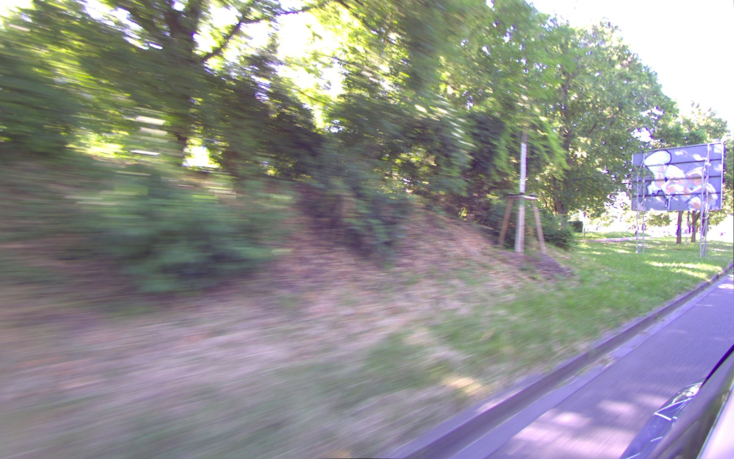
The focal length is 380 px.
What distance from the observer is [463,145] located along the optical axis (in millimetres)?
8306

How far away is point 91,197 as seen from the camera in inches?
107

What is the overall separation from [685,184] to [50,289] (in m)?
23.6

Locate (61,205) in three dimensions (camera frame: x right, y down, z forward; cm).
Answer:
(-319, -20, 403)

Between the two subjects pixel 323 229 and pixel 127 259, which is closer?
pixel 127 259

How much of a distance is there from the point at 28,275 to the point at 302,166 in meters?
4.70

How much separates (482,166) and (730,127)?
121ft

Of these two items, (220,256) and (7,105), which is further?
(7,105)

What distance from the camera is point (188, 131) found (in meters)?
6.17

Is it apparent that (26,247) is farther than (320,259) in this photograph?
No

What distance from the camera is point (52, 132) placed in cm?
454

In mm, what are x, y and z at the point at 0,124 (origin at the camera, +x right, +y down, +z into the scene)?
(-4022, -1082, 4226)

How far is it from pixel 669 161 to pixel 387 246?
1988 cm

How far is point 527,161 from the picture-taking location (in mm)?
9913

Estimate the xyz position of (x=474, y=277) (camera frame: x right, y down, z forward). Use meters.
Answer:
(1.83, 0.81, 6.16)

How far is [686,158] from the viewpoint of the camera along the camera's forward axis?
59.6ft

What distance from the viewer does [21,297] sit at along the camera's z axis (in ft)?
9.68

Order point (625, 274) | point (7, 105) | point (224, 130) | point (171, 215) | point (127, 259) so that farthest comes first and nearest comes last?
point (625, 274), point (224, 130), point (7, 105), point (127, 259), point (171, 215)

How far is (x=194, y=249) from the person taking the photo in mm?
3483

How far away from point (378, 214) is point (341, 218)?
35.6 inches

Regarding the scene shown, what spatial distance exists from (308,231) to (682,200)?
20575mm

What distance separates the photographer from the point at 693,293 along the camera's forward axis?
324 inches

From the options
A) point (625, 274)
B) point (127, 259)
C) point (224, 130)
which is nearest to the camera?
point (127, 259)
